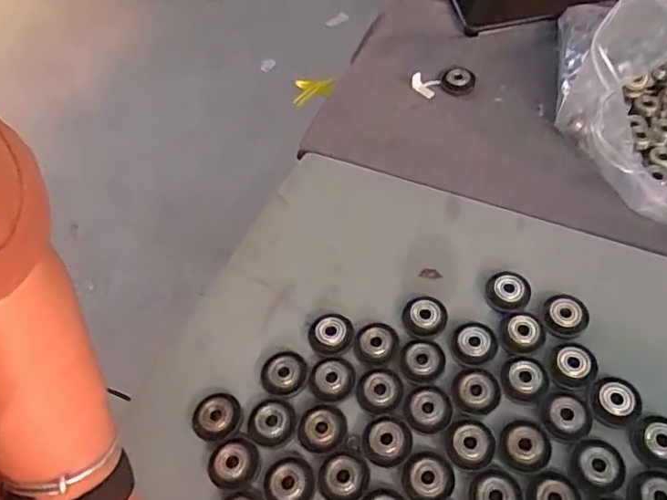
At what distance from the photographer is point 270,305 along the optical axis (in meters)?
0.442

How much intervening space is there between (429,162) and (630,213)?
0.169 meters

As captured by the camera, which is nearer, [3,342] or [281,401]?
[3,342]

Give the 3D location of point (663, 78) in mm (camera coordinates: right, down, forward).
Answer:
(284, -147, 474)

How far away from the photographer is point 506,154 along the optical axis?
1.614 feet

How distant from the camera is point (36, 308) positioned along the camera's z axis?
0.877ft

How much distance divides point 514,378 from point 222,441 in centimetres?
19.5

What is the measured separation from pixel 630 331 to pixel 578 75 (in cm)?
23.0

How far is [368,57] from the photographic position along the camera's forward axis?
0.591 meters

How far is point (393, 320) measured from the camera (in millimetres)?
411

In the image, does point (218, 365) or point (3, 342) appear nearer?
point (3, 342)

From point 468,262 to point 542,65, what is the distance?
236mm

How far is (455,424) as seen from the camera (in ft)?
1.194

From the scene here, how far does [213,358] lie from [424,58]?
0.338 meters

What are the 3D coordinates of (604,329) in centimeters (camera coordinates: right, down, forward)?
(18.7, 5.5, 38.3)

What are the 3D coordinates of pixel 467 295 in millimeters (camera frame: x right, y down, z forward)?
(99, 33, 417)

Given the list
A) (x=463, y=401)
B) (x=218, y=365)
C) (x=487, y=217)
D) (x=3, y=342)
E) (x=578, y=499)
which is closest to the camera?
(x=3, y=342)

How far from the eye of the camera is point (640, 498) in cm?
32.4

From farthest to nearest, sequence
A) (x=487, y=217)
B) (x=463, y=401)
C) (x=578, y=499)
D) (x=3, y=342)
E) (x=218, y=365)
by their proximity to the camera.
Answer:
(x=487, y=217), (x=218, y=365), (x=463, y=401), (x=578, y=499), (x=3, y=342)

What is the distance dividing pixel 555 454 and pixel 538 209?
194 millimetres

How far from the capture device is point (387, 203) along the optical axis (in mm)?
485

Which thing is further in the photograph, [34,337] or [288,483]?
[288,483]

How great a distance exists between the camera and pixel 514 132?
1.662 ft
